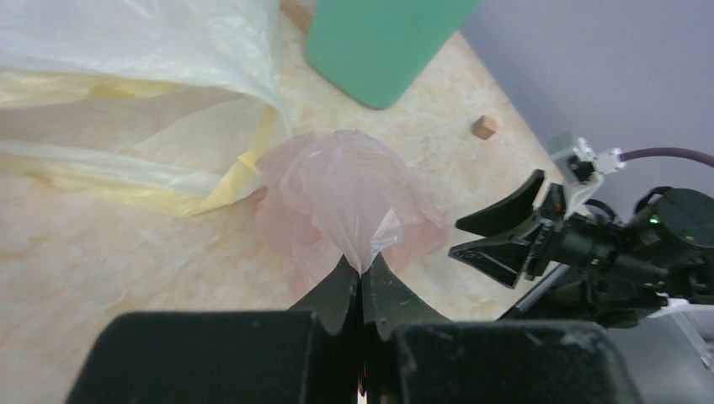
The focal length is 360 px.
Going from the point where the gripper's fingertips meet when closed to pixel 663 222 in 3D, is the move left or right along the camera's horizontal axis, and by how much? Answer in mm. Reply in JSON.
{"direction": "right", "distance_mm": 252}

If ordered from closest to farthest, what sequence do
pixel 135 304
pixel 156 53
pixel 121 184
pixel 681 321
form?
pixel 156 53 < pixel 135 304 < pixel 121 184 < pixel 681 321

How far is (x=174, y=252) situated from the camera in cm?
40.3

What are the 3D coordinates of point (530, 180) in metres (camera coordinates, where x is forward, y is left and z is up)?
(0.415, -0.191, 0.025)

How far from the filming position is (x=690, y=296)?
1.165ft

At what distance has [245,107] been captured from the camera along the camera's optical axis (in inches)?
19.64

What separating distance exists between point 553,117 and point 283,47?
587 millimetres

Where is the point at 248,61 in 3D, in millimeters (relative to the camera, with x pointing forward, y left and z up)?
(405, 128, 157)

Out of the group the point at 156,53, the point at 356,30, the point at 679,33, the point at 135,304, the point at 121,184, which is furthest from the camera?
the point at 679,33

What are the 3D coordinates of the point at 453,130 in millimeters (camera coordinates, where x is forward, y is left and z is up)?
(678, -168, 133)

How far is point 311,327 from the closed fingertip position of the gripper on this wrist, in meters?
0.114

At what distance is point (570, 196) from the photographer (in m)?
0.357

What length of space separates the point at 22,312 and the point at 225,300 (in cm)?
17.5

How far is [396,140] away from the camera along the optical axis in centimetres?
60.8

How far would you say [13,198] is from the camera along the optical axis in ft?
1.192

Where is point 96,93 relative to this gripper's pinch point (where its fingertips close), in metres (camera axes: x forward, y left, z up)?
(0.150, 0.222, 0.109)

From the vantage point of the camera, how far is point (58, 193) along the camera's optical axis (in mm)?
381

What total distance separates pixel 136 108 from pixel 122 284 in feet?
0.693

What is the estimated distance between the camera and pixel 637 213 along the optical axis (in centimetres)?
34.1

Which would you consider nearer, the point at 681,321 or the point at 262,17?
the point at 262,17

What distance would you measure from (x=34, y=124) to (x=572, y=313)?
2.353 ft

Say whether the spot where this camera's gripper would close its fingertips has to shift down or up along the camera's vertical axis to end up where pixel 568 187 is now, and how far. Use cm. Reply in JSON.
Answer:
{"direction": "up", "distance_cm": 3.4}

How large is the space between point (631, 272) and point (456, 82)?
50.3 cm

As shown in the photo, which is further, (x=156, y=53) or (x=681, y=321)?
(x=681, y=321)

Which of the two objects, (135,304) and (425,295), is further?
(425,295)

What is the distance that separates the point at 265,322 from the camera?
1.31 inches

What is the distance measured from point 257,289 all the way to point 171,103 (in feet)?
0.848
